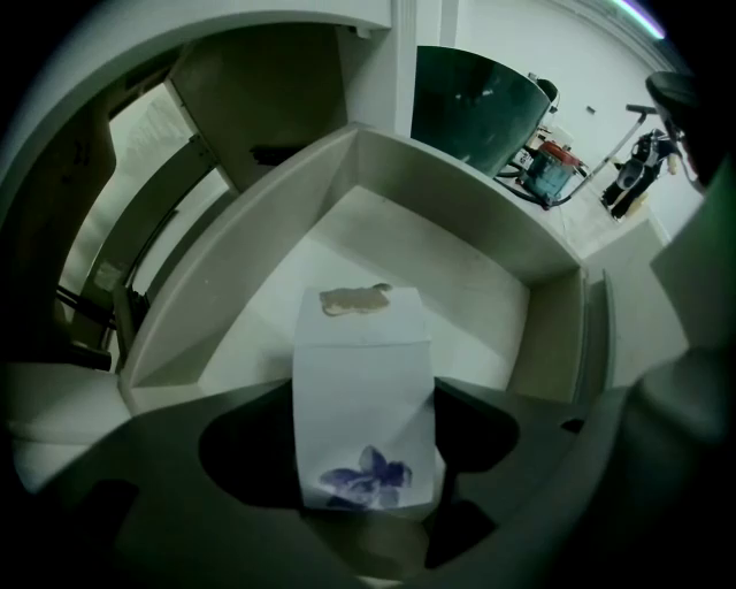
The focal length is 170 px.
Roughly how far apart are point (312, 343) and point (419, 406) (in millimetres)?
69

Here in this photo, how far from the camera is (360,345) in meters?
0.09

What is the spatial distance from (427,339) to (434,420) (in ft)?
0.15

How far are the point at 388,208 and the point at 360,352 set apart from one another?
13.6 centimetres

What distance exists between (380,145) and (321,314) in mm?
150

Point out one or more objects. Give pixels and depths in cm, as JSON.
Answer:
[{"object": "open drawer", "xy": [454, 205], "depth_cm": 13.3}, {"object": "white carton", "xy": [361, 352], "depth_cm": 9.3}]

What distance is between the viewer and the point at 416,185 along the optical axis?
139 millimetres

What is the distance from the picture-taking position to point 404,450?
0.07 meters

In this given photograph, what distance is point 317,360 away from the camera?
0.09 m

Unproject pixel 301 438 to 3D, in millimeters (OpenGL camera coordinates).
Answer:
(-33, -77, -74)

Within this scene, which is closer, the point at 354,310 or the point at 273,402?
the point at 273,402

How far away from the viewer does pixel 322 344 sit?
0.09 metres

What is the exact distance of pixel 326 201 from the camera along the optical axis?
145 millimetres

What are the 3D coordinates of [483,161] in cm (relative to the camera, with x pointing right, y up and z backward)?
(46.0, 51.3, -49.3)

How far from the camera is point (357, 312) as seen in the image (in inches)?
4.05

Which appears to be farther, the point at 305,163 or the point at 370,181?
the point at 370,181

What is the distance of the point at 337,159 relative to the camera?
12.4cm

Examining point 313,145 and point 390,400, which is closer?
point 390,400
